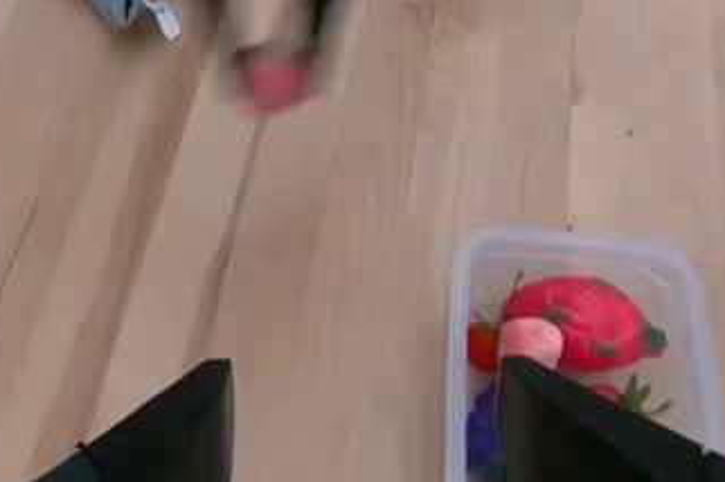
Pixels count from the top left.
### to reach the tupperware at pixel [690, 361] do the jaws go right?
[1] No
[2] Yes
[2] Yes

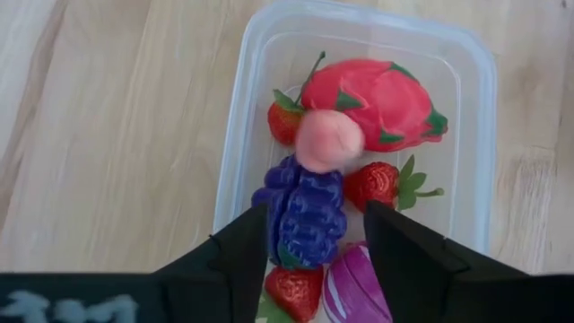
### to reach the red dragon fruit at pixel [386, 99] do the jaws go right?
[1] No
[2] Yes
[2] Yes

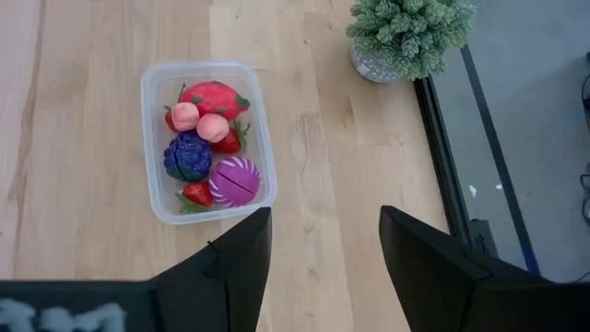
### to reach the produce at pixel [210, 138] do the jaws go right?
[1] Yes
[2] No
[2] No

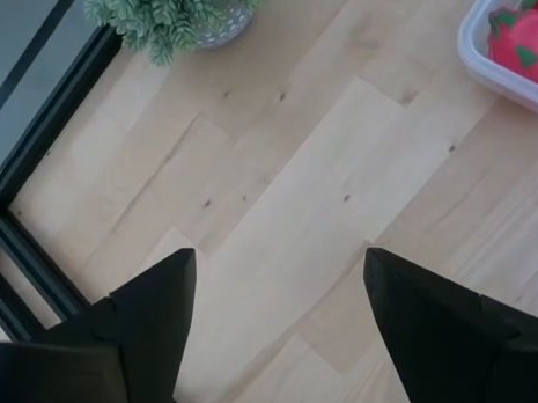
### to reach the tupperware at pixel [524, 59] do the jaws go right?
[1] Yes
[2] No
[1] Yes

